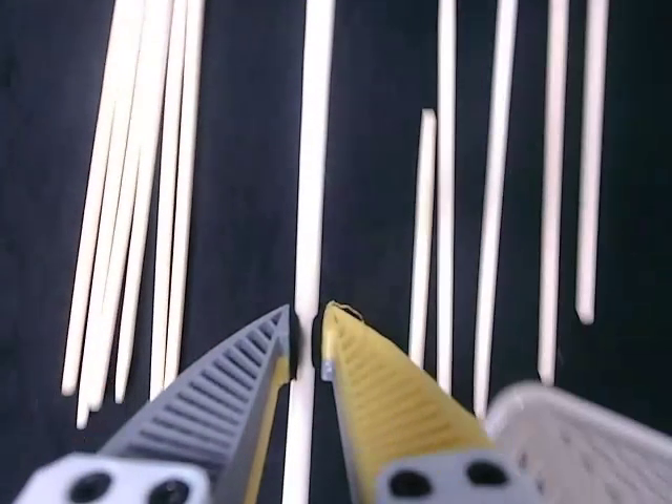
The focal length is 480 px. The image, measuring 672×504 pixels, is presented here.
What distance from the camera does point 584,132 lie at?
184 mm

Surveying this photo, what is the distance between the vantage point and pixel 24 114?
17.8 centimetres

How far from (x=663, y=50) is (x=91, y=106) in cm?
20.9

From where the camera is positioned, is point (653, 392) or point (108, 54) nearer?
point (108, 54)

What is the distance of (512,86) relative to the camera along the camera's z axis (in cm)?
17.8

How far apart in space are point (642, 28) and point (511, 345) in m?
0.13

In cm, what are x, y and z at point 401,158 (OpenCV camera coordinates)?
(3.0, -3.4, 18.6)

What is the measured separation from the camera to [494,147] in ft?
0.61

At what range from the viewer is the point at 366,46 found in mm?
174

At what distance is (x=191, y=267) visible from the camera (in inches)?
7.75

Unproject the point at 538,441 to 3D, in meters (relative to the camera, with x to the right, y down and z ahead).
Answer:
(0.088, 0.081, 0.199)

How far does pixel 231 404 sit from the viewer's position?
93 mm

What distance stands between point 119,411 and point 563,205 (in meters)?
0.21

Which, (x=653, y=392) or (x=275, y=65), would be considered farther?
(x=653, y=392)

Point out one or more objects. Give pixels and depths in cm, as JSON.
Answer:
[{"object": "basket", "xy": [588, 431], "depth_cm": 21.2}]

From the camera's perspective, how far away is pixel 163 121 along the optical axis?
178mm

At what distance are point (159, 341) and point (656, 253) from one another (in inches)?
8.21
